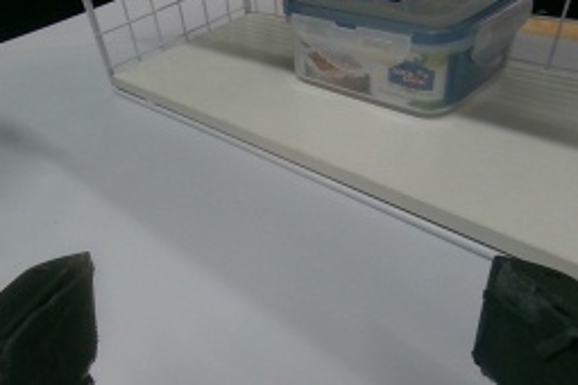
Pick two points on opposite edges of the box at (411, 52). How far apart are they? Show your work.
True size ≈ 12.0 cm
Edge pixels: (295, 52), (506, 52)
Apparent size = 506 - 295 = 211 px
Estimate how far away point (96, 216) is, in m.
0.277
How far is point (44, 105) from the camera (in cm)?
40.4
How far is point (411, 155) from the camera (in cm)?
25.2
